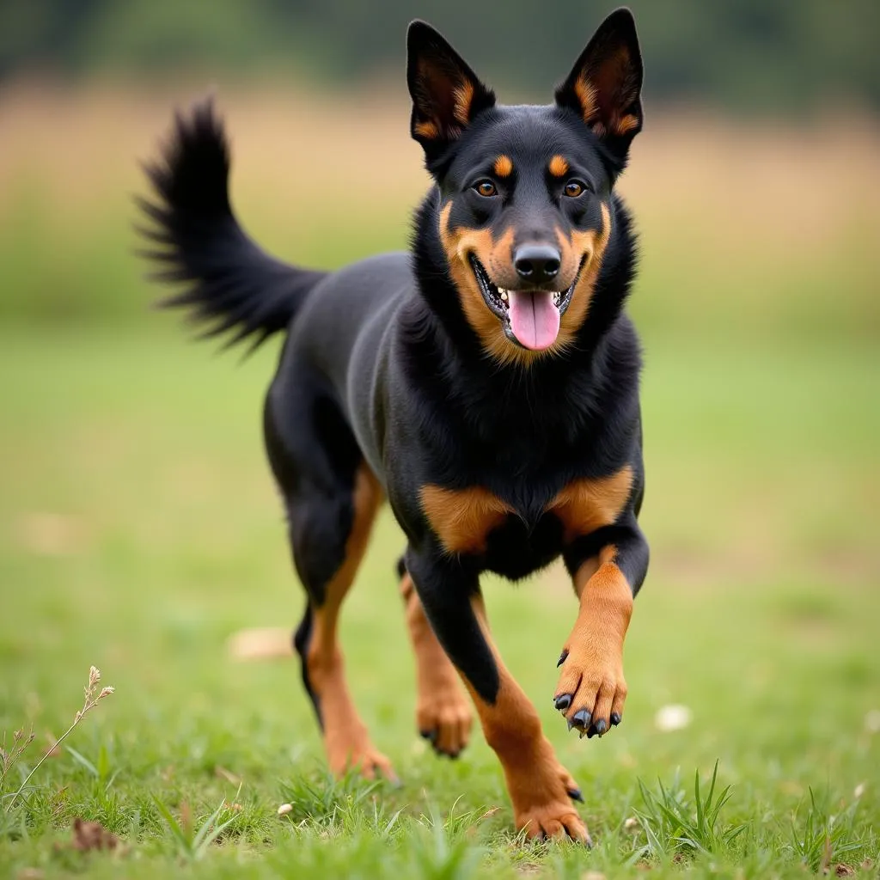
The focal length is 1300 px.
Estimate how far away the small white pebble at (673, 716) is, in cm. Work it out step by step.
Endpoints: (654, 718), (691, 718)
Real size ≈ 17.8 cm
Size in pixels = 691 - 654 = 37 px
Distance from the camera = focal length * real size / size in pixels = 1300 * 17.8 / 37 = 625.4 cm
